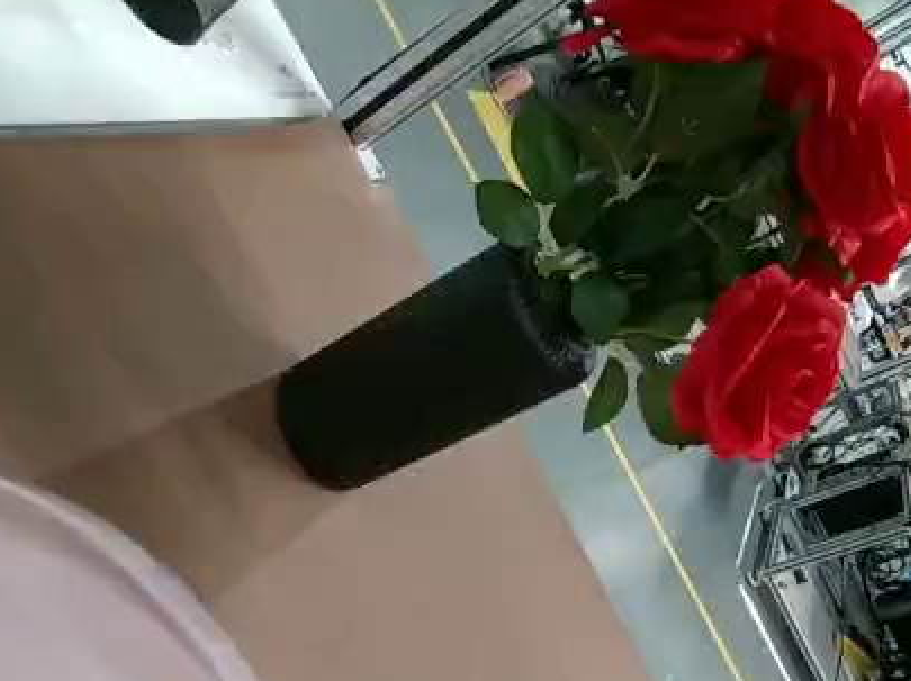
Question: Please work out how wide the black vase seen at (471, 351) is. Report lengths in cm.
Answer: ~9.0 cm

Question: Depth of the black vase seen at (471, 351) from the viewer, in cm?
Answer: ~49.3 cm

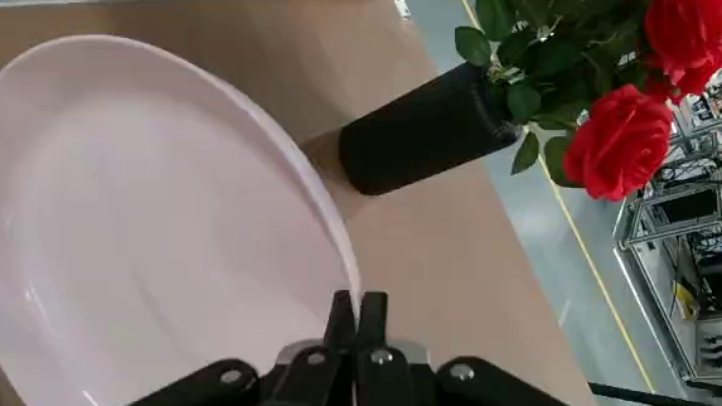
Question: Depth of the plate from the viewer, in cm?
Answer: ~18.8 cm

